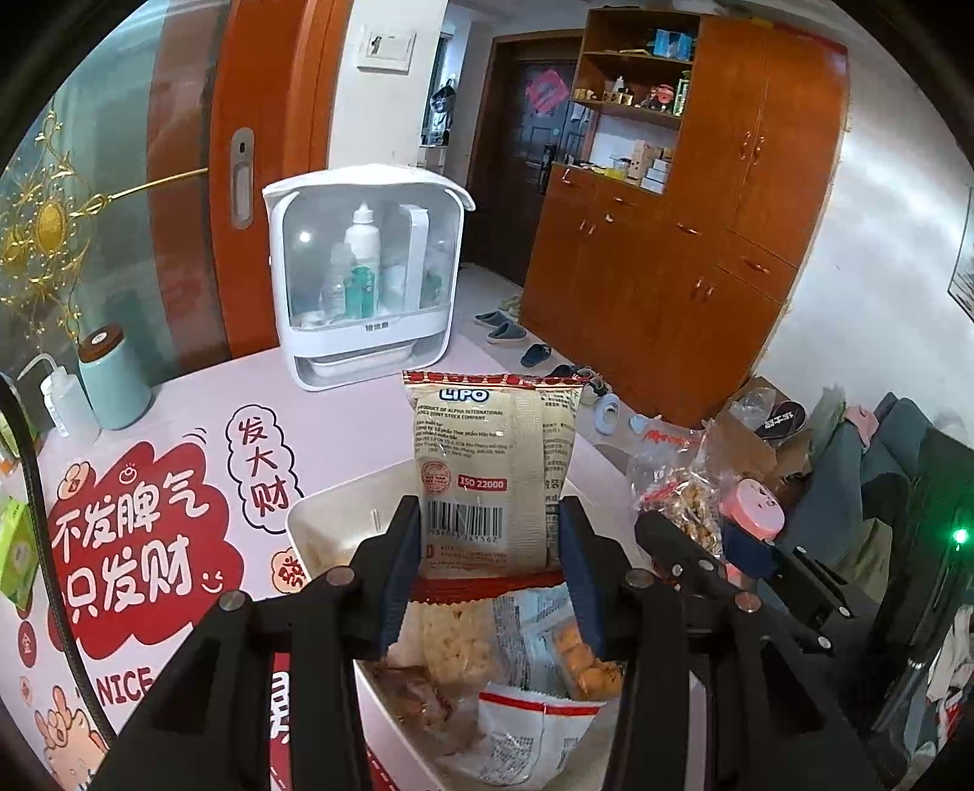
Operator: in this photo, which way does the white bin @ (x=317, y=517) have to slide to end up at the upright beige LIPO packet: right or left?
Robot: right
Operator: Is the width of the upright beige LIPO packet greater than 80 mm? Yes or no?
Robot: no
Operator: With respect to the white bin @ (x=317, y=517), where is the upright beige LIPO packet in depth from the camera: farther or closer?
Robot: closer
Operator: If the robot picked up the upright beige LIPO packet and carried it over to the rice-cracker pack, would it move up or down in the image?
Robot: down
